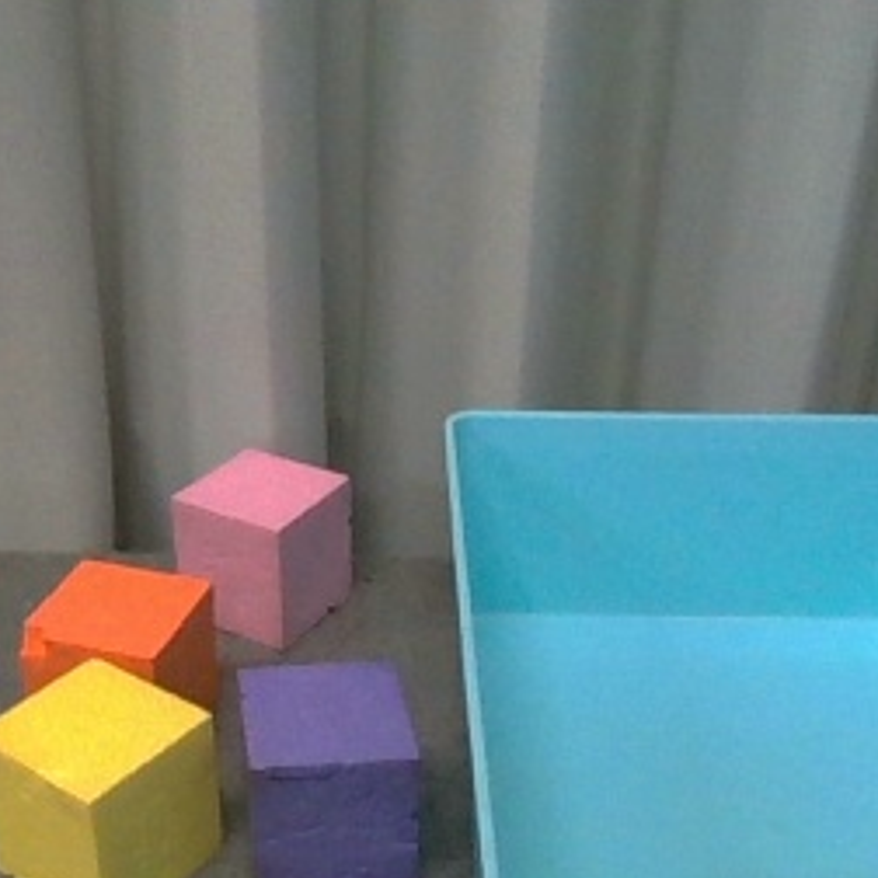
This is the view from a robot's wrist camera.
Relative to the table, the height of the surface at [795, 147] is 20 centimeters.
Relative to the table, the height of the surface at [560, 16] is 26 centimeters.
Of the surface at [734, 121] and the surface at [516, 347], the surface at [516, 347] is lower.
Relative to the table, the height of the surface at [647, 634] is 0 centimeters.
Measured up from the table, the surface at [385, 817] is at 4 centimeters.
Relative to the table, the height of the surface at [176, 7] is 26 centimeters.
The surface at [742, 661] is 0 centimeters above the table.
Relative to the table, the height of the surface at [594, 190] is 18 centimeters.
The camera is 34 centimeters above the table.
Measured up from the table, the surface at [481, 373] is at 9 centimeters.
